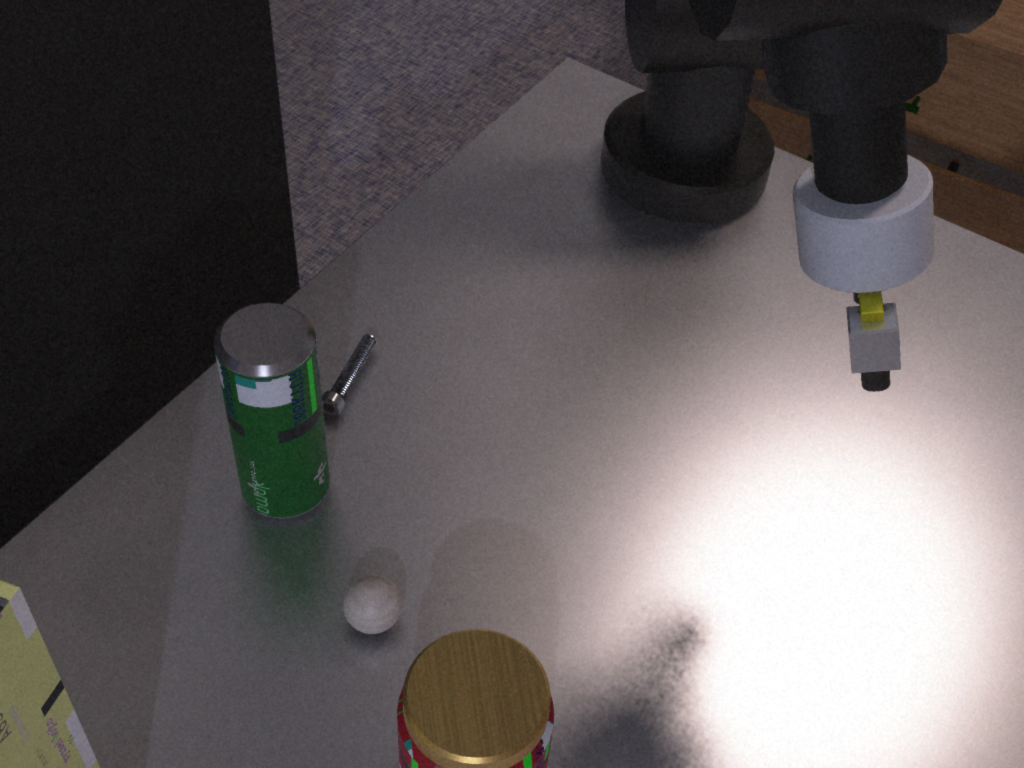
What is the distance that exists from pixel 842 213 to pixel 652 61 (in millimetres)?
321

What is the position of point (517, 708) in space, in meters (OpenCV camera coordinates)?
(0.002, 0.147, 0.585)

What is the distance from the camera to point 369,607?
0.693m

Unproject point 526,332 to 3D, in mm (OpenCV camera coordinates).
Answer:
(10, -35, 871)

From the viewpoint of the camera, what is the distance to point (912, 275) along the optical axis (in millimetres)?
587

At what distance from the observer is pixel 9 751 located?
485 mm

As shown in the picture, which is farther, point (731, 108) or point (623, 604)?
point (731, 108)

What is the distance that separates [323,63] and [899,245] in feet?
5.893

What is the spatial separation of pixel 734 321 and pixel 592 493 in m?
0.182

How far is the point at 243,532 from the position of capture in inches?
29.73

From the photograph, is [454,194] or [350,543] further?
[454,194]

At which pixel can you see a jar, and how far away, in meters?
[475, 705], 0.585 meters

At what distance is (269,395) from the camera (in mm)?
675

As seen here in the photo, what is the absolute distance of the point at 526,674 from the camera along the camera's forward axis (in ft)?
1.957

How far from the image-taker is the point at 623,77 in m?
2.243

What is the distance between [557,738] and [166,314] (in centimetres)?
83.5

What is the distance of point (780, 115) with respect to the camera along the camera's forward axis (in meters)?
1.989

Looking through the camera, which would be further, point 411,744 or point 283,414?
point 283,414

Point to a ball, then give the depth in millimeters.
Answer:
(372, 604), 693 millimeters
